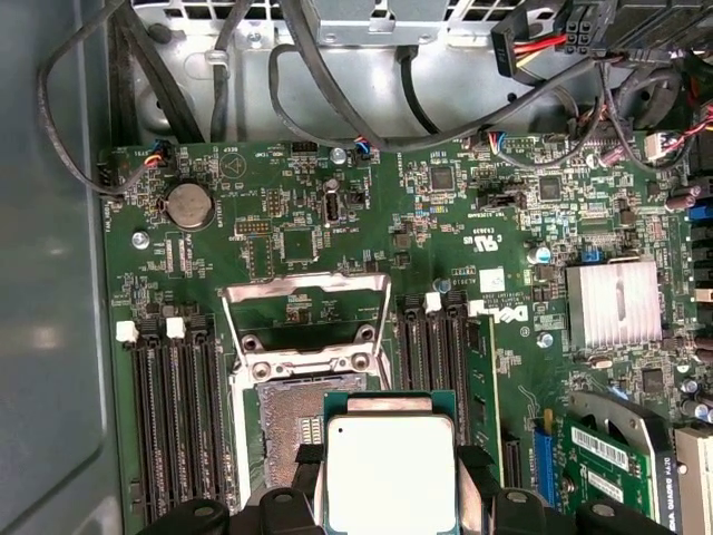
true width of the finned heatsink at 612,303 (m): 0.047
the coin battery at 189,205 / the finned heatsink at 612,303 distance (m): 0.212
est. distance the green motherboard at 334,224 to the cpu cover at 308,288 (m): 0.033
